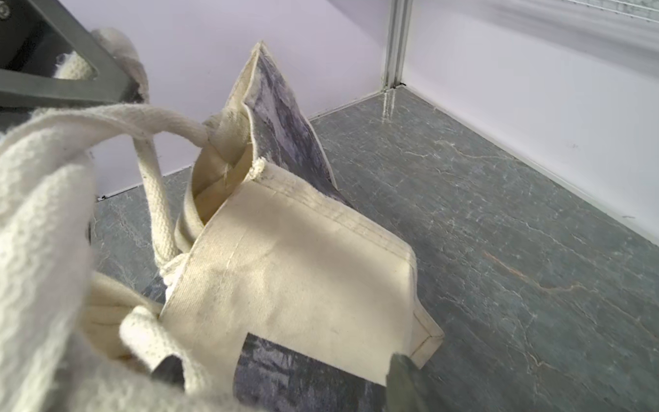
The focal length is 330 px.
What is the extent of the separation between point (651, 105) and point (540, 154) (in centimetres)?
15.1

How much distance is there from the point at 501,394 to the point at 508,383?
0.01m

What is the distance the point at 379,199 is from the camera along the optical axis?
55.5 centimetres

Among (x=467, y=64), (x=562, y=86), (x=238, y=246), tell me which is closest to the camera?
(x=238, y=246)

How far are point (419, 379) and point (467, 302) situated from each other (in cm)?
39.2

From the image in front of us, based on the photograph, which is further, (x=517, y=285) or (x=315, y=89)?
(x=315, y=89)

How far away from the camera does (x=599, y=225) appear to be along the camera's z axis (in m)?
0.52

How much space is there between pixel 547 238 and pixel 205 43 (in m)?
0.60

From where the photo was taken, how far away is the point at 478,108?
0.68 meters

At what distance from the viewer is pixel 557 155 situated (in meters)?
0.59

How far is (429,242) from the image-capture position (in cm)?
49.8

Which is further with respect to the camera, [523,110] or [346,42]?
[346,42]

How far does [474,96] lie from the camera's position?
0.68 metres

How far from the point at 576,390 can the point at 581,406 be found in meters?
0.01

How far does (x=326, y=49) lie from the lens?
69.8 cm

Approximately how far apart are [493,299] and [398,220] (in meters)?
0.15

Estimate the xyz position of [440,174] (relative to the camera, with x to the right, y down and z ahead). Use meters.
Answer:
(0.184, -0.052, 0.592)

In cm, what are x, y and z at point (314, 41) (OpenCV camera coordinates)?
(-3.3, -32.2, 67.0)

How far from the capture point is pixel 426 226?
1.701 feet

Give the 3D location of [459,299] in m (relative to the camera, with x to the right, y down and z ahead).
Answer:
(0.156, 0.107, 0.442)

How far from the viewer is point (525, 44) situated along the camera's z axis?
57.0cm

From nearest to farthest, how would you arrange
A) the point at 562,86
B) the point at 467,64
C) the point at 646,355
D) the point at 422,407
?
the point at 422,407 < the point at 646,355 < the point at 562,86 < the point at 467,64

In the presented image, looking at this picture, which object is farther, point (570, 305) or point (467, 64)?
point (467, 64)
